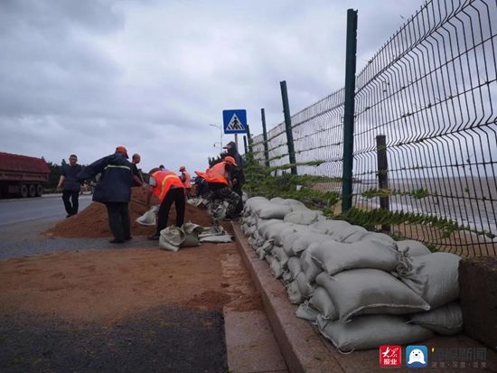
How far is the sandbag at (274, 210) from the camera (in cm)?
465.6
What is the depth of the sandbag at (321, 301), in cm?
216.2
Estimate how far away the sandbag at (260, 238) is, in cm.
463.3
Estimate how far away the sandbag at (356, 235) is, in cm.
289.8
